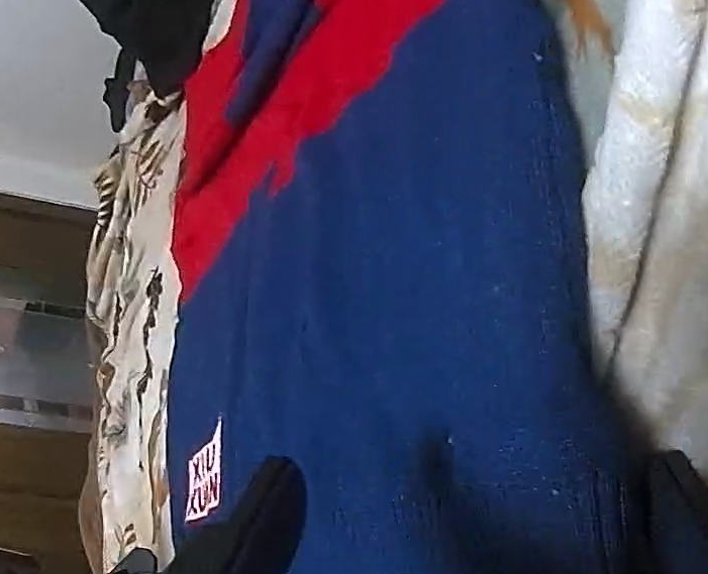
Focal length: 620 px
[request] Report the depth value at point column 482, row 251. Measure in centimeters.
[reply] approx. 14.3 centimetres
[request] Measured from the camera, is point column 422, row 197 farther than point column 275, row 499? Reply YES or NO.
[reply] YES
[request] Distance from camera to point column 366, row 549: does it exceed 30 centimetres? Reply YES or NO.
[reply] NO
